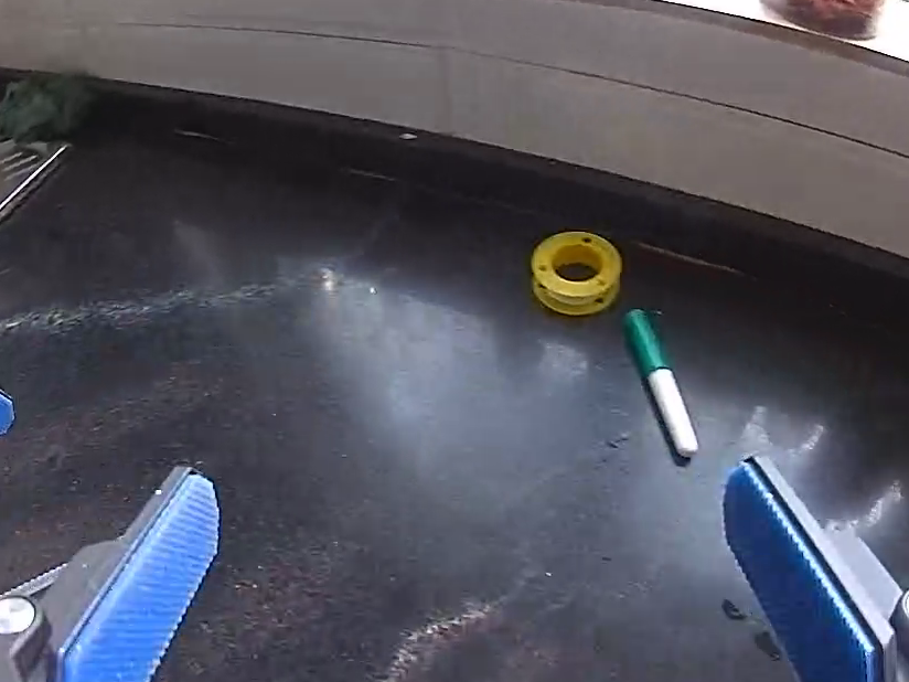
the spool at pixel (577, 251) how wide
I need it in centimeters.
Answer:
5.6cm
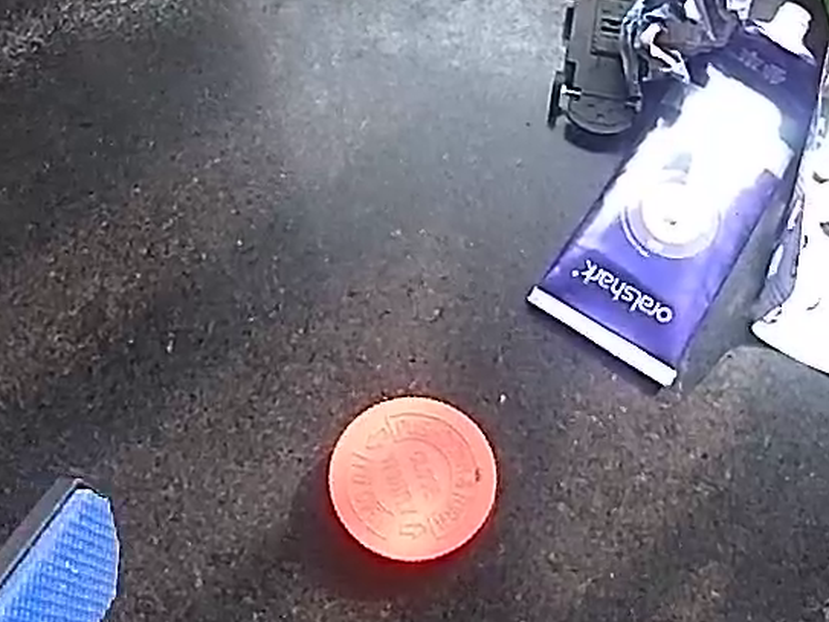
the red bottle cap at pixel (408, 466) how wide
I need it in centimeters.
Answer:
5.0cm
